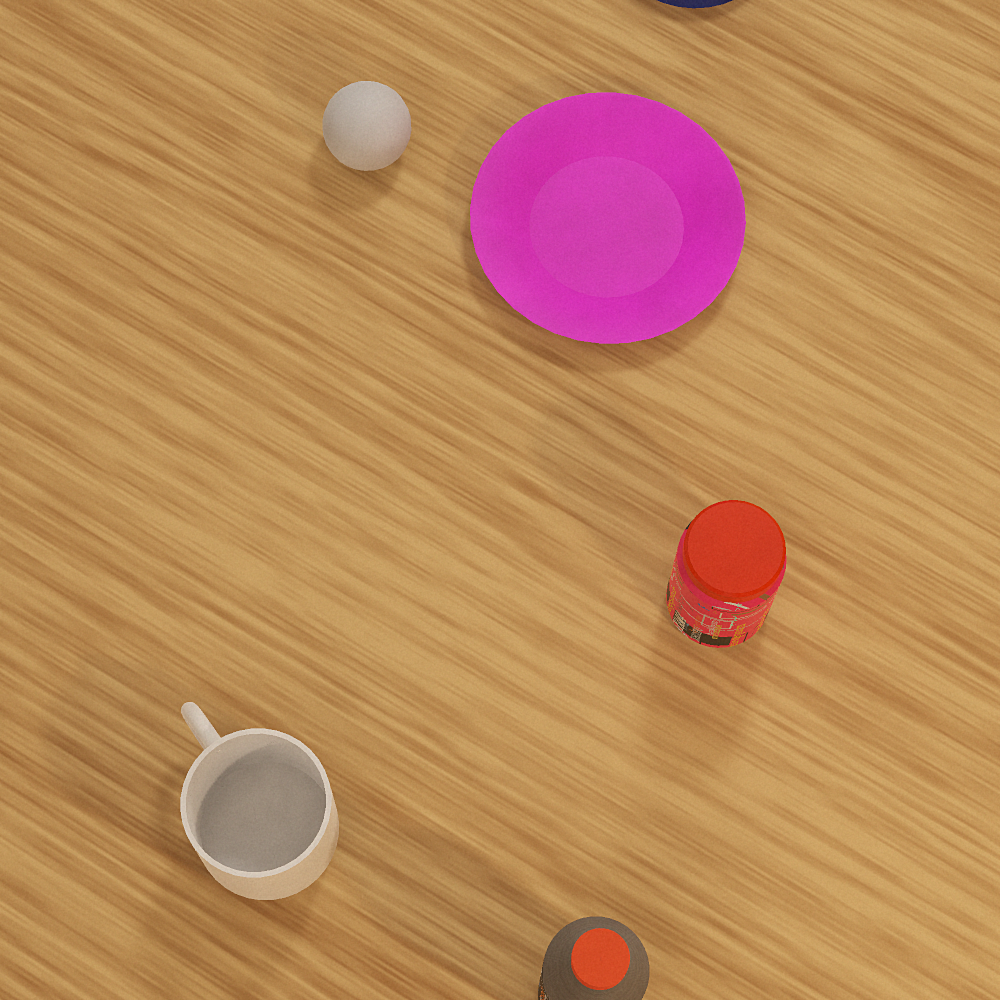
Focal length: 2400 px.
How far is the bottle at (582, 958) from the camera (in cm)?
128.2
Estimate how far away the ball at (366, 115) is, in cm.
148.3
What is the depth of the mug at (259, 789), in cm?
144.0
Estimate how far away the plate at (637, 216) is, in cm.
152.1
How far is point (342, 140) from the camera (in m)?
1.511
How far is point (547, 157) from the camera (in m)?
1.548
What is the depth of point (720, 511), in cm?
136.8
